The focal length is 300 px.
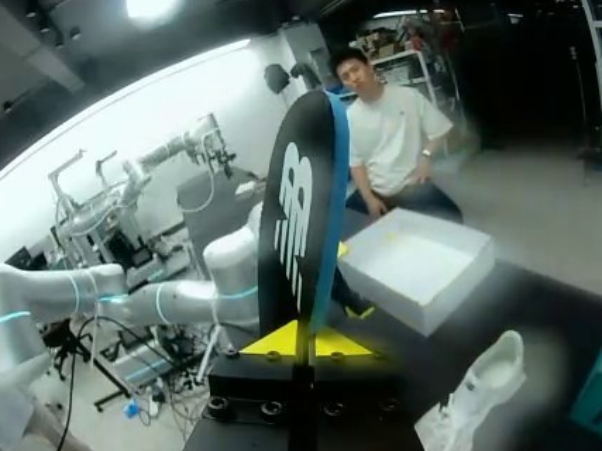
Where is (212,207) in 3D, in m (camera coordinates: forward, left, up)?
(2.228, 0.685, 0.132)

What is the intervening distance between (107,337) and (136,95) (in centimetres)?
353.8

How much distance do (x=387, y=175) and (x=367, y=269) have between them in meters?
0.944

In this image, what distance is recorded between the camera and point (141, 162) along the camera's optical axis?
1324mm

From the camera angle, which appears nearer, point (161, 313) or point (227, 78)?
point (161, 313)

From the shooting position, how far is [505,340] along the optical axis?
0.388 m

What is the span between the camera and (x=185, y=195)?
3.240 m

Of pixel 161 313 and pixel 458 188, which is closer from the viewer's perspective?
pixel 161 313

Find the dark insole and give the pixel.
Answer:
(303, 226)

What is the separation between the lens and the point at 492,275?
64.6 cm

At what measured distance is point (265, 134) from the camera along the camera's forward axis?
4.817m

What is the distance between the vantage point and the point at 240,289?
0.517 metres

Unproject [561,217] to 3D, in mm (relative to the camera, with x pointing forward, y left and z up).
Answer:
(1641, -2006, 34)

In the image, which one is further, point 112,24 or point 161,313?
point 112,24

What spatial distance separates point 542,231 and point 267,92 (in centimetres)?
444.8

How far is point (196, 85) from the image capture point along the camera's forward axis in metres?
4.211

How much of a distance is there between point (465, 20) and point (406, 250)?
439.4cm

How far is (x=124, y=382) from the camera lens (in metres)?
1.684
